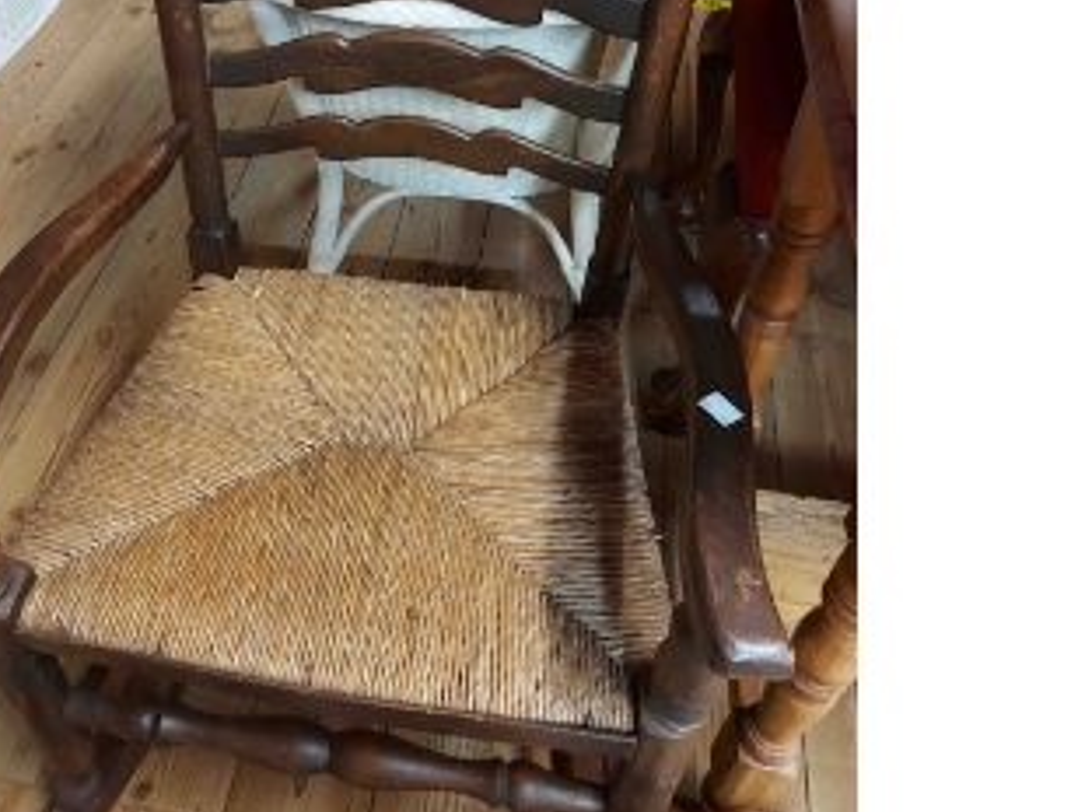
Input: distance from camera to the woven rush seat near 362,502?
A. 1.11 meters
B. 0.79 meters
Output: A
